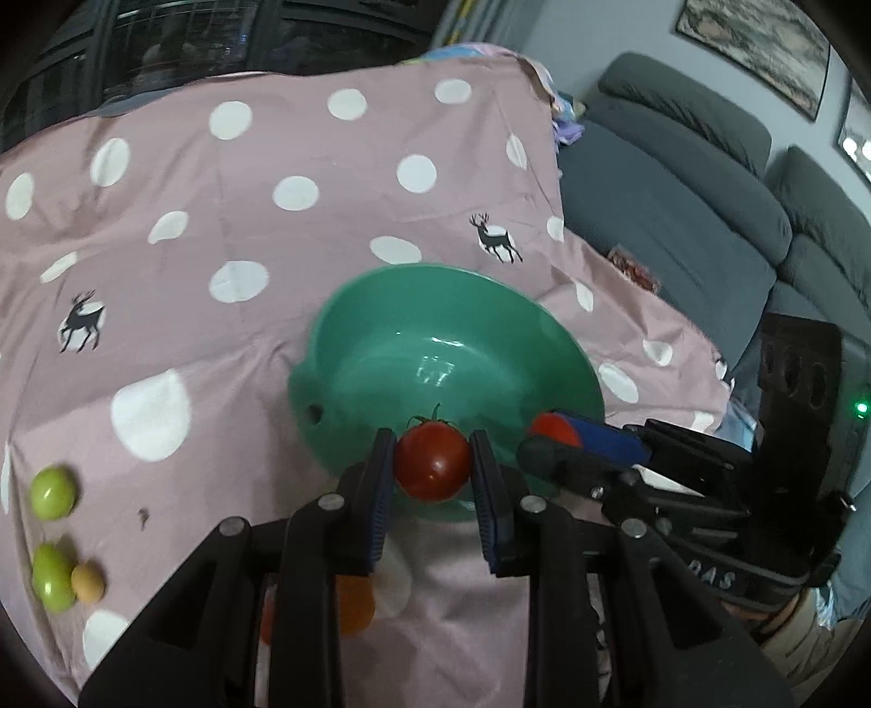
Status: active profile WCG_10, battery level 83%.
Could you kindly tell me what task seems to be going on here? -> Gathering fruit and vegetables into a bowl.
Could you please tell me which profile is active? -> The active profile is WCG_10.
Which one is deeper in the image, the orange fruit @ (354, 605) or the grey sofa @ (680, 191)? Reply in plain English. -> The grey sofa sits farther back.
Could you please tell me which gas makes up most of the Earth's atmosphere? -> Nitrogen makes up most of the Earth's atmosphere.
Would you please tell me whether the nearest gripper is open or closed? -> It is closed around a round red object, with its jaws held apart by it.
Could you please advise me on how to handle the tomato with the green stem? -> Hold it with gentle, even pressure so that its skin doesn't split or bruise.
